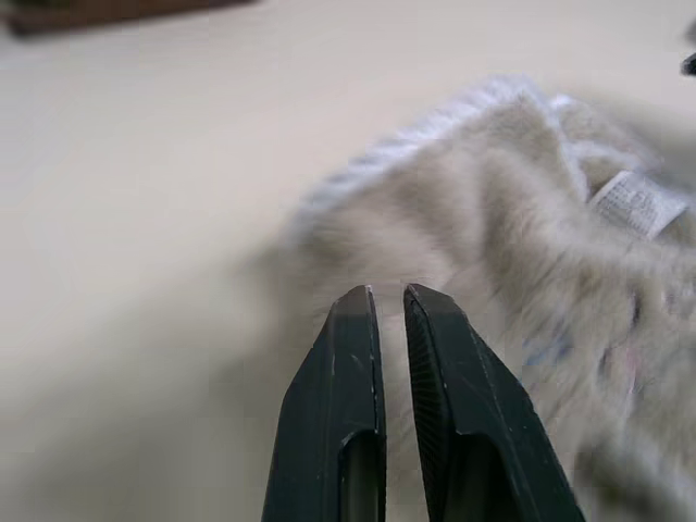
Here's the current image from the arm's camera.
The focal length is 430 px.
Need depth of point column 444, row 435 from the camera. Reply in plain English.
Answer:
Close to 6.1cm.
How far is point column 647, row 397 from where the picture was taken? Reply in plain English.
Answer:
Close to 11.3cm.
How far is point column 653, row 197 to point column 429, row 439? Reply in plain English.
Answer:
Best guess: 15.9cm.
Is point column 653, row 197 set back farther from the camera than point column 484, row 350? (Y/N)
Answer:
Y.
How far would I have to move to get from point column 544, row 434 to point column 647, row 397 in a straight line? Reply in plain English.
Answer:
Roughly 7.5cm.
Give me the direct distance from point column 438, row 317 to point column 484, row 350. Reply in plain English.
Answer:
I get 1.0cm.
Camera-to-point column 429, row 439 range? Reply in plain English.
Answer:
The depth is 6.8cm.
